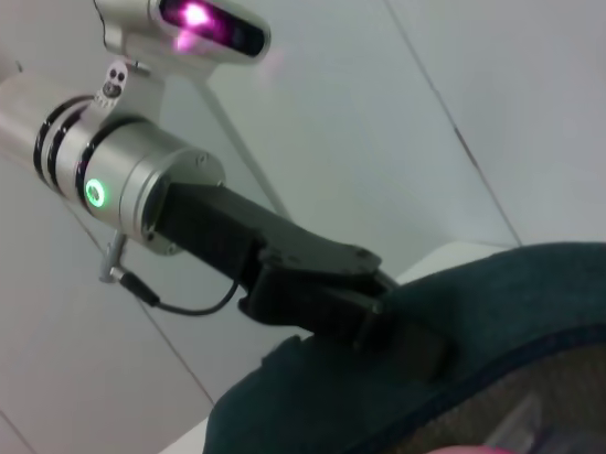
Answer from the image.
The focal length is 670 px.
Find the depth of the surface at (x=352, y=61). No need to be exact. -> 0.75 m
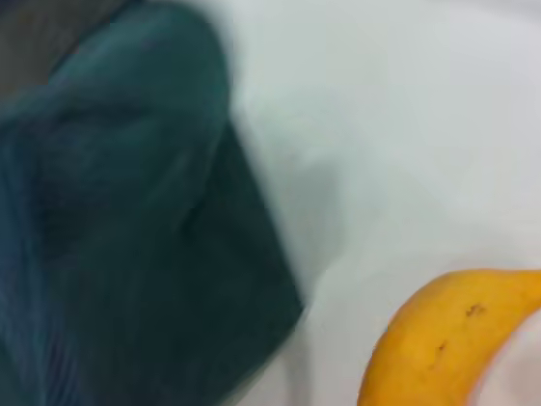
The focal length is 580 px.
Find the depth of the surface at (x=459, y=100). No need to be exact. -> 0.31 m
